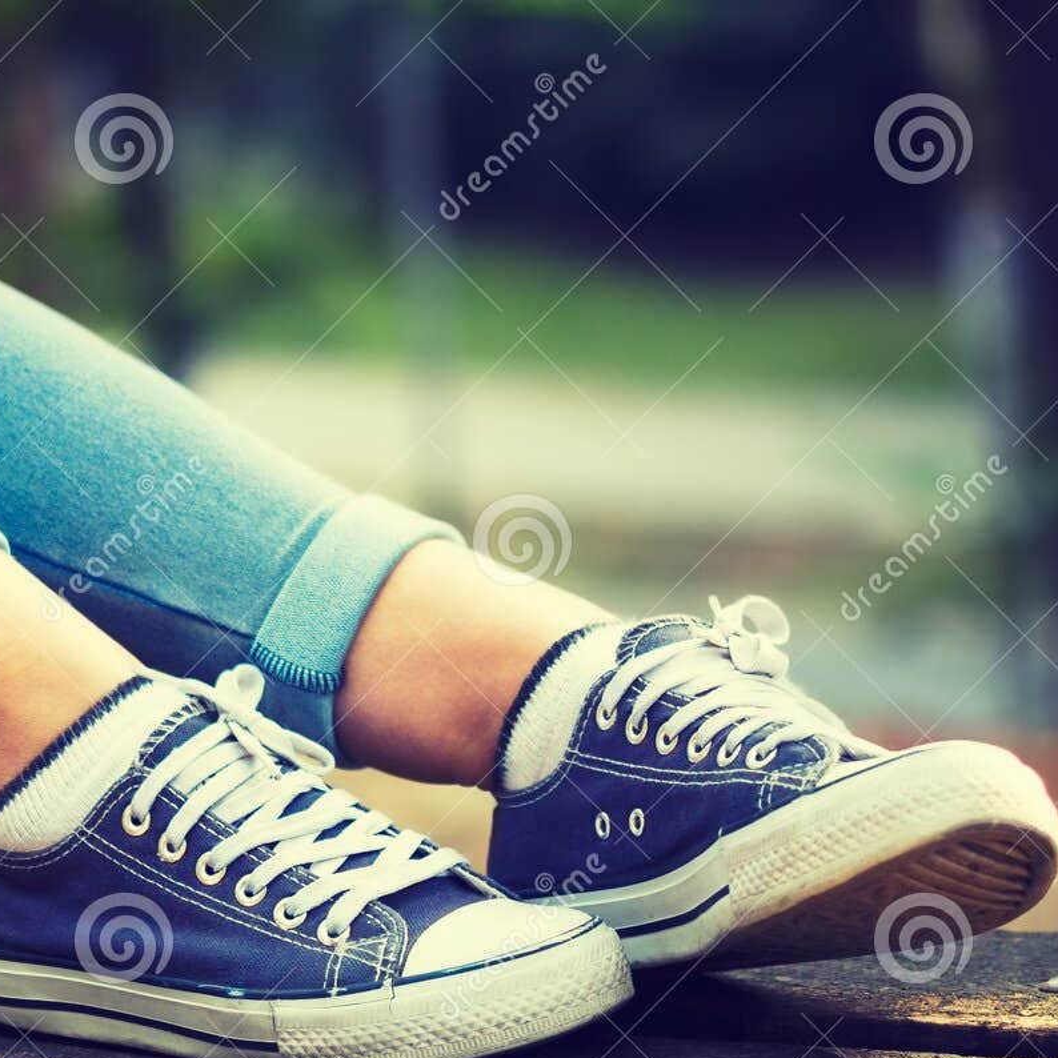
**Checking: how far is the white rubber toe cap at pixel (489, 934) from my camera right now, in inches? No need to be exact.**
48 in.

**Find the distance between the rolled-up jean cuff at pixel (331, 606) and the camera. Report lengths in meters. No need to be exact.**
1.32 m.

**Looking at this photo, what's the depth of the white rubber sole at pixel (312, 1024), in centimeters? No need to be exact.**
120 cm.

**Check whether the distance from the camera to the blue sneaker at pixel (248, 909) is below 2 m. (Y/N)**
Y.

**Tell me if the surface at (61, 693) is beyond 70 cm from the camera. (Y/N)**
Y.

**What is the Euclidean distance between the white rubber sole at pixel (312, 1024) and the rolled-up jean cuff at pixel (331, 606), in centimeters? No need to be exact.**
20 cm.

